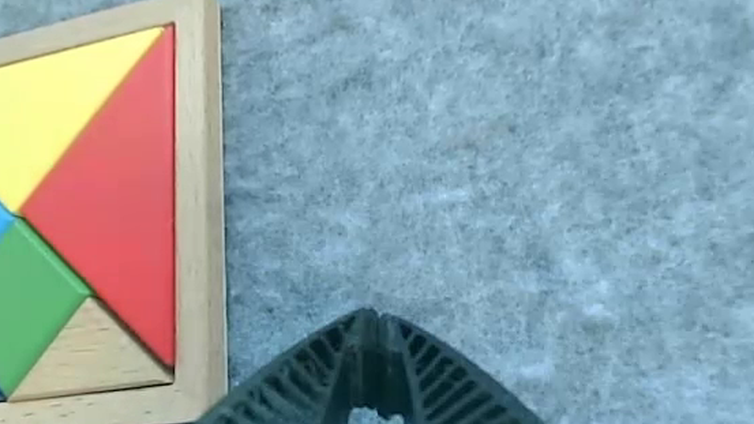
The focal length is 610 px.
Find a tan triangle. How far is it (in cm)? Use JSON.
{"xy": [92, 357], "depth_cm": 15.6}
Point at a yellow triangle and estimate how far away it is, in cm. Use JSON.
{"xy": [27, 108], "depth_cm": 18.1}
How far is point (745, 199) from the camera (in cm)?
13.7
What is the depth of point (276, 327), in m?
0.157
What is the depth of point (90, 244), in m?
0.164
